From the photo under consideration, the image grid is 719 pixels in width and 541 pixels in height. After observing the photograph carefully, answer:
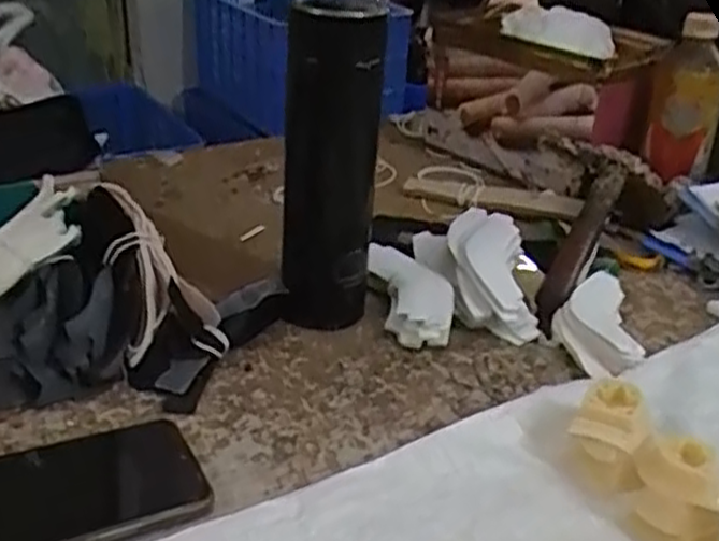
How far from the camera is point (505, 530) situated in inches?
16.65

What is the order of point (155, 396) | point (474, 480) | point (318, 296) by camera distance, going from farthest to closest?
point (318, 296), point (155, 396), point (474, 480)

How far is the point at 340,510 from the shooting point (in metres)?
0.421

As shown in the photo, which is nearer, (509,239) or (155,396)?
(155,396)

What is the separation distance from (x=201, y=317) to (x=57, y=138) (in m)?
0.220

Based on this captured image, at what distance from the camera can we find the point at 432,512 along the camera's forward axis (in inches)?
16.89

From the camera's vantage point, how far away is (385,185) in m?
0.851

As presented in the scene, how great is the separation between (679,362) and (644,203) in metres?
0.255

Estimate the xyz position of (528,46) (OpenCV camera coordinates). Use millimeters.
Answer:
(184, -243, 881)

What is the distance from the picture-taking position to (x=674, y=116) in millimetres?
792

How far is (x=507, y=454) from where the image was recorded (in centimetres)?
47.0

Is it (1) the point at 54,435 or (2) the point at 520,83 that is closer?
(1) the point at 54,435

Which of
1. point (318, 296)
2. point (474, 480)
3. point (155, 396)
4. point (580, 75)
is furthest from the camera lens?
point (580, 75)

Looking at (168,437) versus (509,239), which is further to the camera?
(509,239)

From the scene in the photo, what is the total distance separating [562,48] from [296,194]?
0.356m

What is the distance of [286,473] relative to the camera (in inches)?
17.75

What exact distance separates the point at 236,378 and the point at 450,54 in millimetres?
527

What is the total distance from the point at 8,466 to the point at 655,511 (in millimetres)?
346

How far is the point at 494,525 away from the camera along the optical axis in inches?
16.79

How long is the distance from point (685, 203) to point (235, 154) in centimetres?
48.5

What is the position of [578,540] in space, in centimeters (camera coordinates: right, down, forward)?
(11.5, 14.1, 42.0)

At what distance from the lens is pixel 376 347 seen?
0.584m

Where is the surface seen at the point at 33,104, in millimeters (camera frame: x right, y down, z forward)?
(-241, -122, 591)
